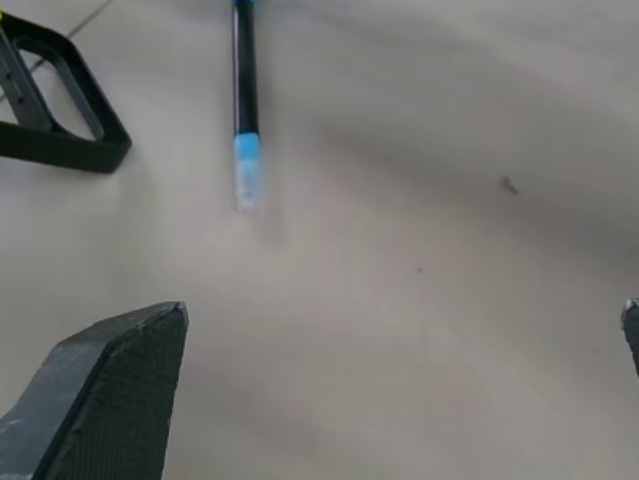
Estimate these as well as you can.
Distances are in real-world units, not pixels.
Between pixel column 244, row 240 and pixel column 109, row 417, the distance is 16 cm.
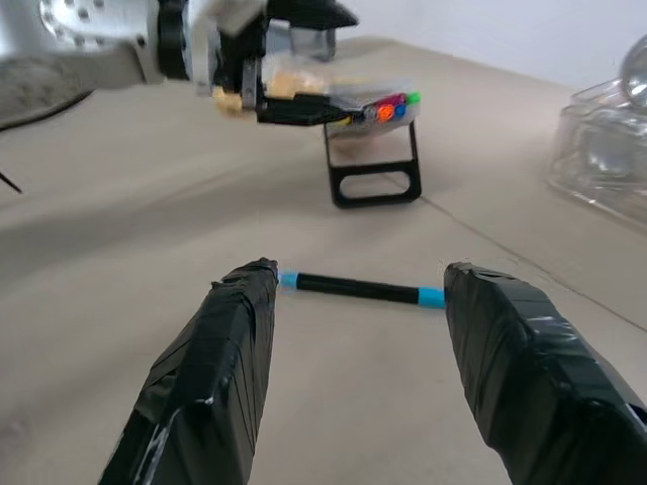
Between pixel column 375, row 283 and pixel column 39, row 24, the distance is 26 cm.
